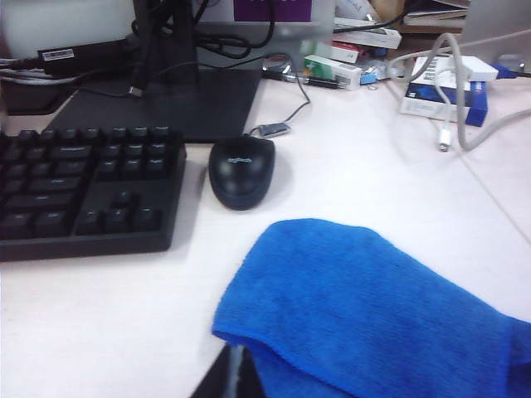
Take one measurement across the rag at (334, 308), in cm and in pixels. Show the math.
True size ≈ 16.0 cm
Opposite edges: (216, 308), (494, 308)
Apparent size = 494 − 216 = 278 px
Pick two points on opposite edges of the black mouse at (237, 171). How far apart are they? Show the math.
True size ≈ 5.7 cm
Opposite edges: (207, 167), (272, 176)
Apparent size = √((272 − 207)² + (176 − 167)²) = 66 px
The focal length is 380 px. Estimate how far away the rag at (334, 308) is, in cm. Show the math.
Depth = focal length × true size ÷ apparent size = 380 × 16.0 ÷ 278 = 21.9 cm
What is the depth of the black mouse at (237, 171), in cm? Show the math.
Depth = focal length × true size ÷ apparent size = 380 × 5.7 ÷ 66 = 32.8 cm
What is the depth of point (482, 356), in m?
0.20
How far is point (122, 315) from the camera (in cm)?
24.1
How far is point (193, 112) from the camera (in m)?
0.46
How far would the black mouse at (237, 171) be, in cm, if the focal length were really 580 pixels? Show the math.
Depth = focal length × true size ÷ apparent size = 580 × 5.7 ÷ 66 = 50.1 cm
